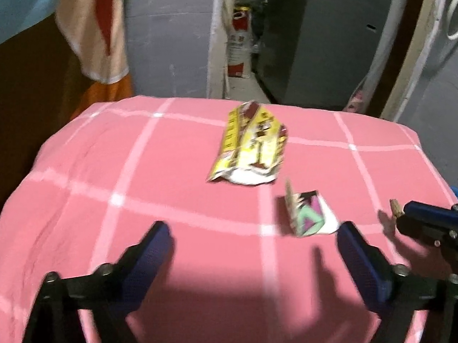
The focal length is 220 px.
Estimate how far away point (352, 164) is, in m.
0.21
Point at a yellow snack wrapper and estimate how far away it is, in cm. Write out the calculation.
Position in the image: (255, 137)
Edges: (240, 183), (264, 108)
Size in the image = sqrt((264 - 240)^2 + (183 - 108)^2) = 79 px
Physical size: about 6.5 cm
Depth = focal length * physical size / size in the image = 220 * 6.5 / 79 = 18.1 cm
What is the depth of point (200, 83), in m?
0.57
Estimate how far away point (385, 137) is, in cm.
25.0
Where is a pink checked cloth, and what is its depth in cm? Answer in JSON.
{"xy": [251, 305], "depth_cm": 10.7}
